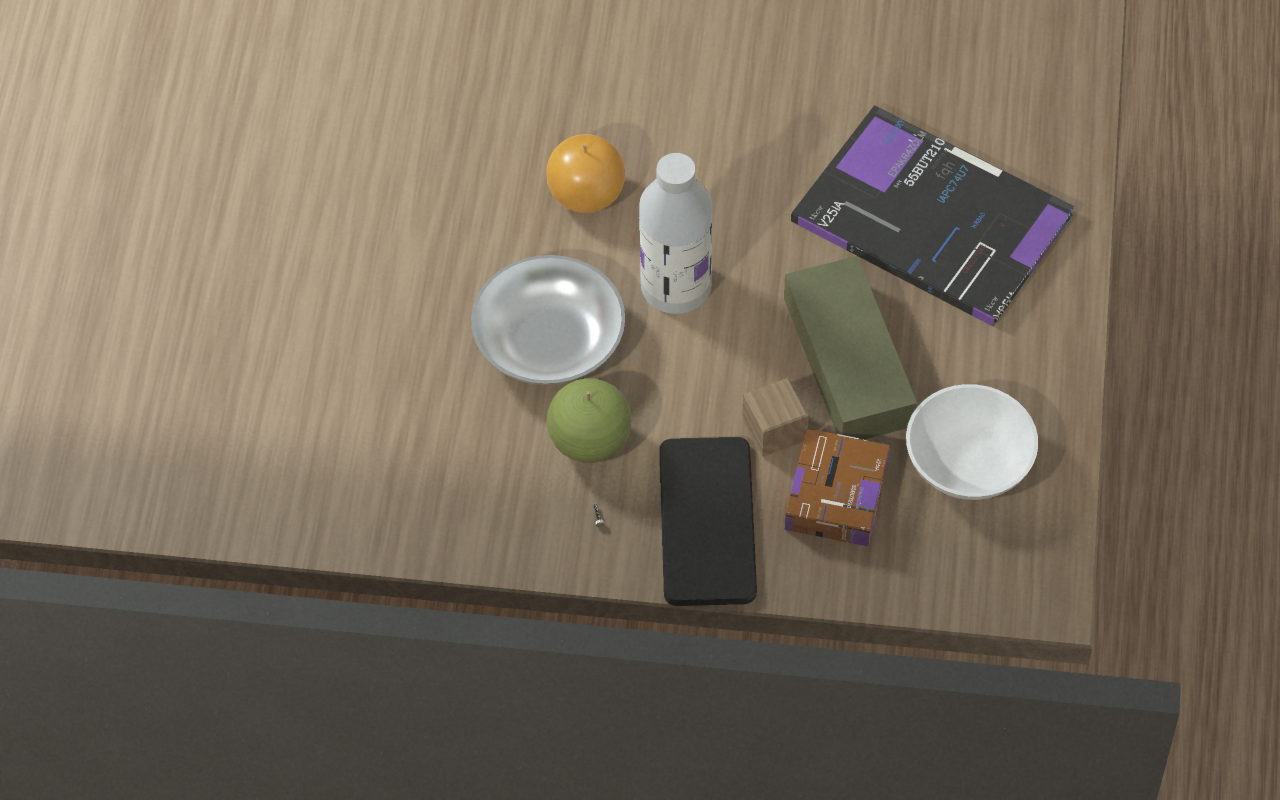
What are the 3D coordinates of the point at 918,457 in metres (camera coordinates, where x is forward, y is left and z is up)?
(2.747, -0.218, -0.045)

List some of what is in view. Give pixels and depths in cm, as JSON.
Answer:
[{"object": "bottle", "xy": [676, 237], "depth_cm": 274.9}, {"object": "bowl", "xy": [548, 319], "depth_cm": 283.3}]

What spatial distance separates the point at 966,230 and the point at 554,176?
13.39 inches

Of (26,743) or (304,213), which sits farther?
(304,213)

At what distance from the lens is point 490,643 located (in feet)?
6.691

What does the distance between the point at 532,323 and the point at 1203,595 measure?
0.887m

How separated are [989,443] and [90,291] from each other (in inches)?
29.15

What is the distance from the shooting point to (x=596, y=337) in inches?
111.05

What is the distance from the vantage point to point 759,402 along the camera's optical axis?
2.748 m

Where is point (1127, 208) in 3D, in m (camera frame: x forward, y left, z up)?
(3.645, -0.507, 0.199)

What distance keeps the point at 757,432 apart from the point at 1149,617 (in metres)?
0.772

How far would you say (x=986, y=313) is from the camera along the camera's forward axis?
282.3 cm

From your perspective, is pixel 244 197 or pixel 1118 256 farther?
pixel 1118 256

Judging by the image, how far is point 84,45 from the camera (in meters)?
2.993

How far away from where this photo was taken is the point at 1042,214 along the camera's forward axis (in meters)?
2.875

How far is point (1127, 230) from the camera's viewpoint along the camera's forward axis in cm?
363.0

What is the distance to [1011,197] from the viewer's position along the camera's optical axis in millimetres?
2884
